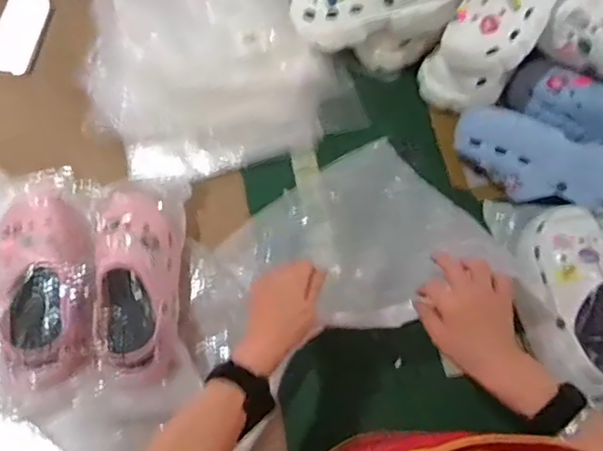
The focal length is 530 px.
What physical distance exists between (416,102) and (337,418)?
0.54 metres

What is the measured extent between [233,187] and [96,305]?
0.28 meters

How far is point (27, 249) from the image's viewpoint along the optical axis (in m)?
0.66

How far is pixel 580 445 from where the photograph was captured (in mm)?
463

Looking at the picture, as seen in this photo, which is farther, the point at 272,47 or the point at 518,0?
the point at 272,47

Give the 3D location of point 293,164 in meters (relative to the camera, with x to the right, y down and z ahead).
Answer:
(-0.013, -0.100, 0.849)

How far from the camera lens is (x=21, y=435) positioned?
66.2cm

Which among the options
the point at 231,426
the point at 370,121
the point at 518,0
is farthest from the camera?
the point at 370,121

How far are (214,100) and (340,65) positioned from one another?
0.24m

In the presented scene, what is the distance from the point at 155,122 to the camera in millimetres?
812

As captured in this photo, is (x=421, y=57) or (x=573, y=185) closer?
(x=573, y=185)

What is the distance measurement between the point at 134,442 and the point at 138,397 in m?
0.05

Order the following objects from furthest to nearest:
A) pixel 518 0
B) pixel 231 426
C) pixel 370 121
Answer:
1. pixel 370 121
2. pixel 518 0
3. pixel 231 426

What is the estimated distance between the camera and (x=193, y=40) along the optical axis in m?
0.85

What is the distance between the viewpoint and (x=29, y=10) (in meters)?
0.92

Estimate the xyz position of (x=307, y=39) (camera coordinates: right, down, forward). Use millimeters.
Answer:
(9, -315, 881)

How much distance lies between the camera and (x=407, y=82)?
920 millimetres

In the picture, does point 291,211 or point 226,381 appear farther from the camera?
point 291,211

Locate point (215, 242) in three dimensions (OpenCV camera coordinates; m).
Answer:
(-0.131, 0.025, 0.796)

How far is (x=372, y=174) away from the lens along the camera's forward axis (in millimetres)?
853

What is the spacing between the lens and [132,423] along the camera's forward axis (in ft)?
2.22

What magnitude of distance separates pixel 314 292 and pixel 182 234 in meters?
0.28

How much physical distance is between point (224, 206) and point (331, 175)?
0.18 meters
